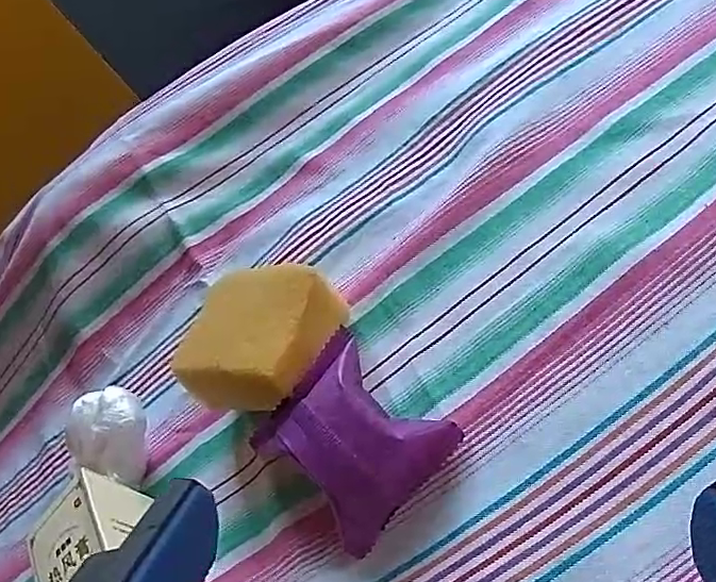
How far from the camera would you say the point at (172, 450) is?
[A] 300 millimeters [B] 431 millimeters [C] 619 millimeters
A

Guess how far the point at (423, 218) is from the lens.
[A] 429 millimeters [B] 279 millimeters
B

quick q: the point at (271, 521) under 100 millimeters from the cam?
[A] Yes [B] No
B

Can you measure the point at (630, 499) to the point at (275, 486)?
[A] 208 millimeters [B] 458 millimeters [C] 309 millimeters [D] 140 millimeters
D

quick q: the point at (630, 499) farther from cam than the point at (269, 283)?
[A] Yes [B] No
B

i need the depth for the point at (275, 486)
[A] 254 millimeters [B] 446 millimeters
A

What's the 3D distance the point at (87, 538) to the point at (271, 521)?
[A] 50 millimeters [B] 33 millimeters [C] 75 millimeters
C

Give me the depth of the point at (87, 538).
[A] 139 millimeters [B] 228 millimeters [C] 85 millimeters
B

